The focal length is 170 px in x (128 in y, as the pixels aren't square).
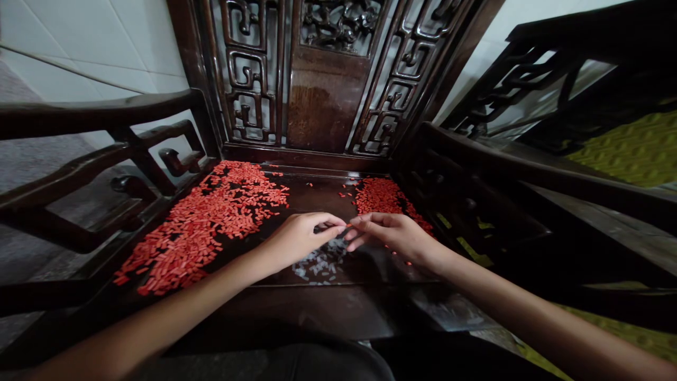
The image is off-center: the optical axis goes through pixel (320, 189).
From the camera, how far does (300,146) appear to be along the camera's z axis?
488 millimetres

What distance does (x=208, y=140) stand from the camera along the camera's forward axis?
437 millimetres

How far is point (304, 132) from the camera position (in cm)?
45.4

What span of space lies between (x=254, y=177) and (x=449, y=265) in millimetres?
453

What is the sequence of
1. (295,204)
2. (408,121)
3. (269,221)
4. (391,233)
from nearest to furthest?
(391,233), (269,221), (295,204), (408,121)

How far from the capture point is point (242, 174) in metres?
0.46

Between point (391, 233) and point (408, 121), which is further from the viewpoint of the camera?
point (408, 121)

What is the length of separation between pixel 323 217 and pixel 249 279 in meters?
0.13

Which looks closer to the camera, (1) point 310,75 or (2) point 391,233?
(2) point 391,233

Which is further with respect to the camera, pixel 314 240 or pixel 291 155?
pixel 291 155

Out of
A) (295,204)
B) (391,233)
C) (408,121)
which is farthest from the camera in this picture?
(408,121)

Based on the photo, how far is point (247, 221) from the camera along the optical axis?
0.33 meters

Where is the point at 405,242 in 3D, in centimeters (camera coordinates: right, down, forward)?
(11.0, 9.0, 21.3)

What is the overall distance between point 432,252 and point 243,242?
0.967 ft

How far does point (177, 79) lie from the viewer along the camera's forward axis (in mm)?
417

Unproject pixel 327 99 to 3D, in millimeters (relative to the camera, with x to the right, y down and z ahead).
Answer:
(17, -286, 392)

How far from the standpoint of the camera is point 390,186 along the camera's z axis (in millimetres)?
519

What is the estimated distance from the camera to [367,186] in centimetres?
50.5

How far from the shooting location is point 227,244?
0.29 meters

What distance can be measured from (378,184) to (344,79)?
364 millimetres

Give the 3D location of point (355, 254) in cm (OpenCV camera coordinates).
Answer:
(6.7, 16.2, 31.5)

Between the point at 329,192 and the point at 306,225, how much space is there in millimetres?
239

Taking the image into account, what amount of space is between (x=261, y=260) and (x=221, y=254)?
0.13 metres
